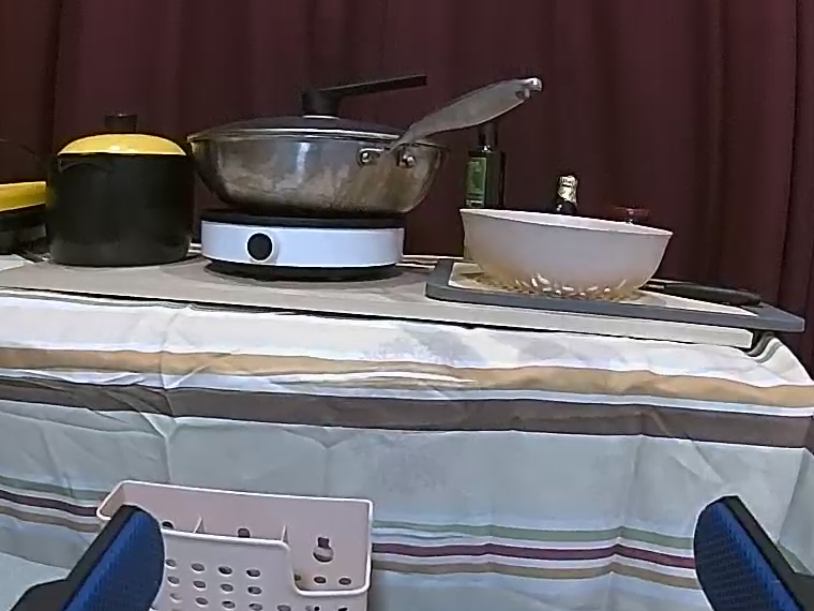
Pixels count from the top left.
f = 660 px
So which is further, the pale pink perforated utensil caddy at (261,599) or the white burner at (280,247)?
Of the pale pink perforated utensil caddy at (261,599) and the white burner at (280,247), the one sitting further away is the white burner.
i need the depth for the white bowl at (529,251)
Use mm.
From the viewpoint of this photo, the white bowl at (529,251) is 647mm away.
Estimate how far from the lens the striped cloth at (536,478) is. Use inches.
Relative to the camera, the striped cloth at (536,478) sits at a depth of 23.3in.
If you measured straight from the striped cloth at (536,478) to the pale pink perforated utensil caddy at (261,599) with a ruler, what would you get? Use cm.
The real-world distance between the striped cloth at (536,478) and the pale pink perforated utensil caddy at (261,599) is approximately 28.7cm.
